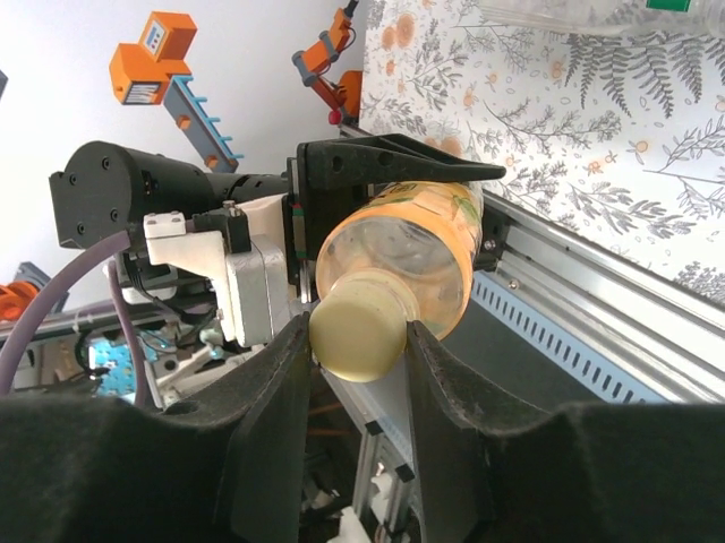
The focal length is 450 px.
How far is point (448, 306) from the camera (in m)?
0.18
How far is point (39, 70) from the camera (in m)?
0.55
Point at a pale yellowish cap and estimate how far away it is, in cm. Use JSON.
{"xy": [354, 339], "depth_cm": 13.6}
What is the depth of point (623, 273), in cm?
37.8
